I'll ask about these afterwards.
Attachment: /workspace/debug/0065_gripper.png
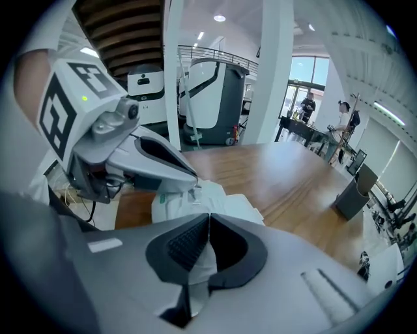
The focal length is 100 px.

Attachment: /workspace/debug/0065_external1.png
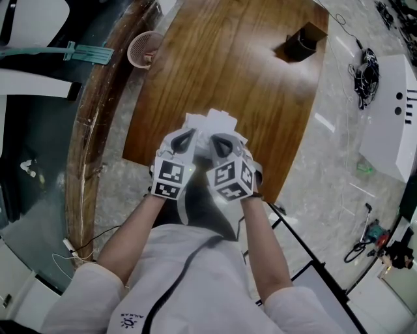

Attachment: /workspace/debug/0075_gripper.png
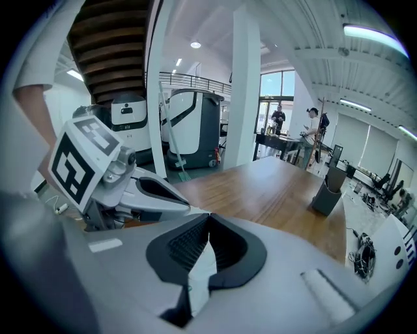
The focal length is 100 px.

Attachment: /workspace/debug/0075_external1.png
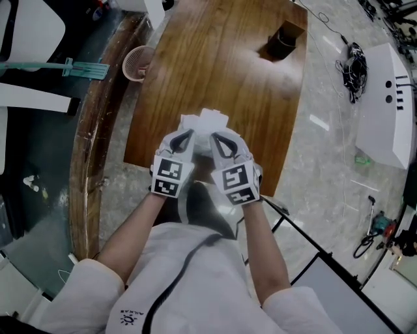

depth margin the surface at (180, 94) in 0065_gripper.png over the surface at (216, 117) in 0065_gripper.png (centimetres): 44.5
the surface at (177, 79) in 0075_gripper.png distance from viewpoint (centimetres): 489.4
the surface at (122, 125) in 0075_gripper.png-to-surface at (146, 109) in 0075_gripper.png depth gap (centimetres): 21.4
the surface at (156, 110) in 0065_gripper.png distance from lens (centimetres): 119.4
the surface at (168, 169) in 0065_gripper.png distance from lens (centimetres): 10.0
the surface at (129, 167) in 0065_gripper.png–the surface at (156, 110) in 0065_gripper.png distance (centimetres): 153.8
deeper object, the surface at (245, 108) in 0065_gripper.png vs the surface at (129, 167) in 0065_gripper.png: surface at (245, 108) in 0065_gripper.png
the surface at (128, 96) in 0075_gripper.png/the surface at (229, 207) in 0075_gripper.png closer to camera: surface at (229, 207) in 0075_gripper.png
